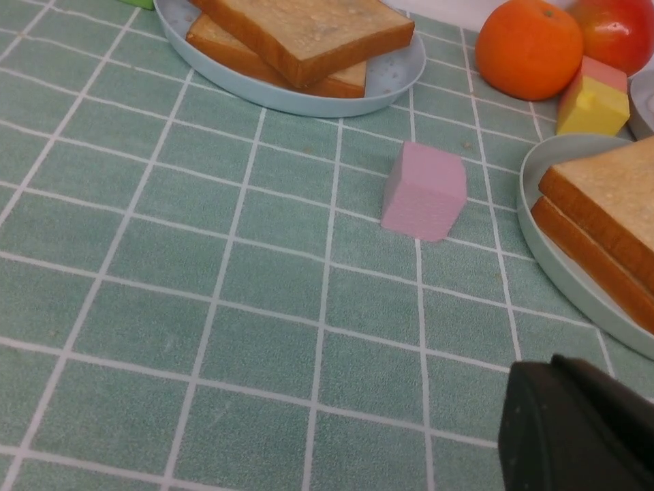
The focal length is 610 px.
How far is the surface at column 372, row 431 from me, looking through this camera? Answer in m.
0.243
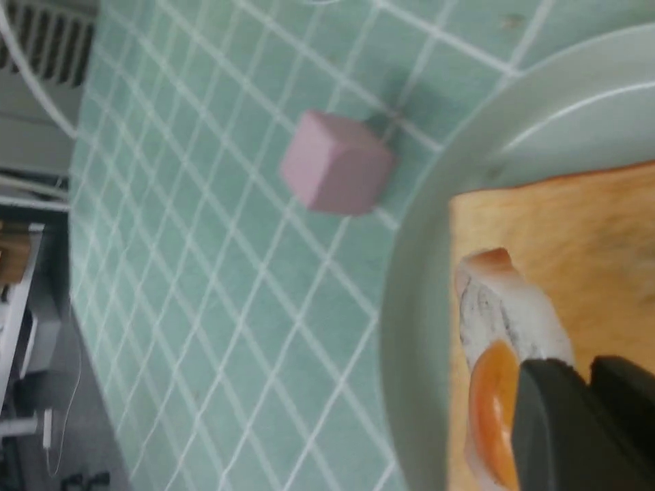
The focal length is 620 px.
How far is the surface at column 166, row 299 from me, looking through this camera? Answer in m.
0.501
